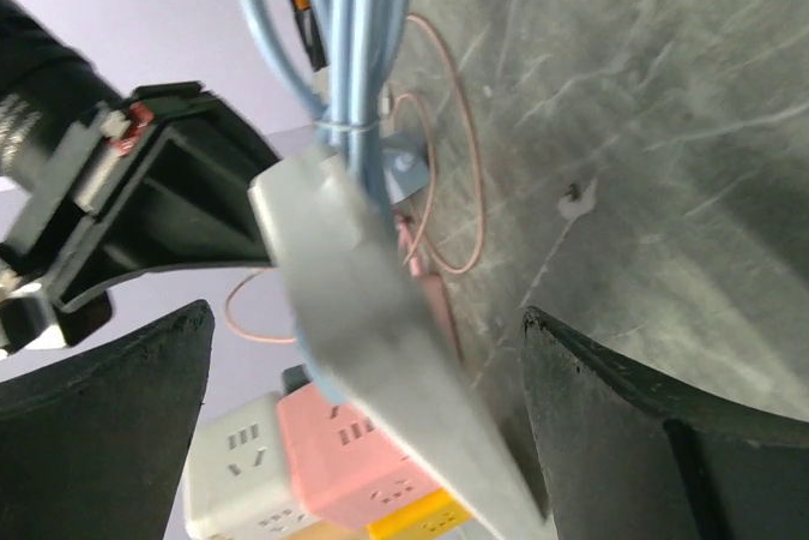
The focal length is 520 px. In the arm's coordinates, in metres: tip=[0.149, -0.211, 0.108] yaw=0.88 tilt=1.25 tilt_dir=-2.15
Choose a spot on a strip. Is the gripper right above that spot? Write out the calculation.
Strip: at (384, 360)
Going straight down, the gripper lands at: (663, 228)
Offset right in the image ≈ 0.017 m (measured in the arm's xy plane; from this camera angle, the point appears left of the landing spot)
Offset up in the image ≈ 0.009 m (measured in the arm's xy plane; from this camera angle, the point appears below the landing spot)
Image right, in the arm's axes = (cos(yaw), sin(yaw)) = (cos(0.88), sin(0.88)) = (0.637, 0.771)
Image up, in the arm's axes = (-sin(yaw), cos(yaw)) = (-0.771, 0.637)
Move = offset right × image right + offset up × image up = 0.017 × (0.637, 0.771) + 0.009 × (-0.771, 0.637) = (0.004, 0.019) m
Target = tip + move = (0.149, -0.211) + (0.004, 0.019) = (0.153, -0.192) m
Length of the move = √(0.004² + 0.019²) = 0.019 m
Lined up (within 0.02 m)? 0.019 < 0.02, so yes
